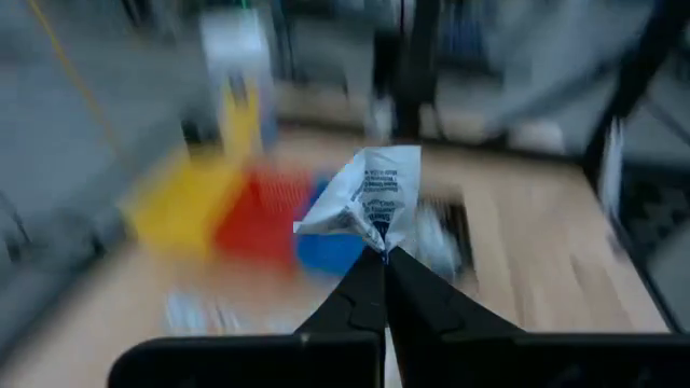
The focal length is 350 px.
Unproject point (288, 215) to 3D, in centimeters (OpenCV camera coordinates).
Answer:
(-9.3, 2.8, 54.8)

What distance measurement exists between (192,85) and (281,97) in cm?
237.8

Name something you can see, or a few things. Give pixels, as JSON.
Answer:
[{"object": "white packet", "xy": [369, 202]}]

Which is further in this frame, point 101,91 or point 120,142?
point 101,91

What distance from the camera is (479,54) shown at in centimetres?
94.1

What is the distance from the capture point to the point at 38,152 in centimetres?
205.6

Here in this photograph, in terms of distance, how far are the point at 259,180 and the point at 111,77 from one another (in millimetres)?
3145

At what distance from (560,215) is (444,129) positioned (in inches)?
11.23

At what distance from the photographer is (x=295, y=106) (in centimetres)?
81.8

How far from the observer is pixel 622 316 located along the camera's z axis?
0.436m

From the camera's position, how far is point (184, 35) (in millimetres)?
3683

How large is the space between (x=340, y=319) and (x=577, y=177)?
75.8 cm

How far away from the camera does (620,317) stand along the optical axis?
43.6cm

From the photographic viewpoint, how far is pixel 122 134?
2236 millimetres

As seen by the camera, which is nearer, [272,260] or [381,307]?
[381,307]

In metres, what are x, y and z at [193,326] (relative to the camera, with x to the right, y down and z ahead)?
(-0.176, 0.147, 0.396)

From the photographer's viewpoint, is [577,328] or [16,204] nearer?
[577,328]

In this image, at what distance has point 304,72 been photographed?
5.524ft
